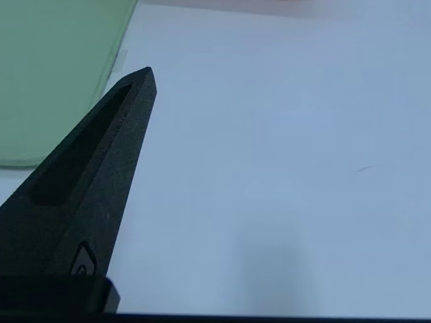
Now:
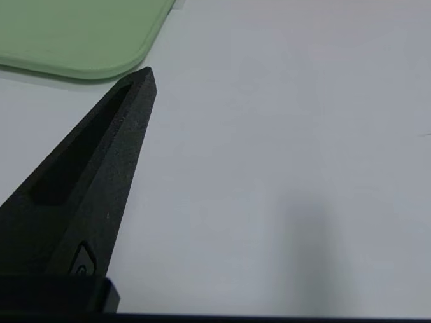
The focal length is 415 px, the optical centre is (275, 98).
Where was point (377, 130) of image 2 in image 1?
[313, 173]
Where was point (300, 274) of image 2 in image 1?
out of view
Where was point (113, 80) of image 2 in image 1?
hidden
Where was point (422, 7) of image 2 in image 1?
[353, 34]
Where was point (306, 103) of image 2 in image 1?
[246, 156]
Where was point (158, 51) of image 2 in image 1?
hidden
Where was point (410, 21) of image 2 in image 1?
[342, 52]
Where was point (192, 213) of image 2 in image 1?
[144, 289]
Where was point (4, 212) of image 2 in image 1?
on the gripper
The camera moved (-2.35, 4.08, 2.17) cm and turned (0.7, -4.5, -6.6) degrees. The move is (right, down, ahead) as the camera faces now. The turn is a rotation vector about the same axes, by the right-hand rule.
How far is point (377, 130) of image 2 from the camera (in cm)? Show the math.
Match in image 1: (313, 173)
Lens distortion: small
With the camera's turn undone = (313, 173) rotated by (-0.7, 4.5, 6.6) degrees = (337, 185)
Parallax in y = 185 - 130 = 55 px
Pixels from centre = 185 - 98 = 87 px
Depth = (focal length * move down - pixels from centre * move ahead) / parallax = (415 * 4.08 - 87 * 2.17) / 55 = (1693.2 - 188.79) / 55 = 1504.41 / 55 = 27.4 cm
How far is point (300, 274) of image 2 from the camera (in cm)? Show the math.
Match in image 1: out of view, so can't triangulate
Depth by eye ~ 19.1 cm
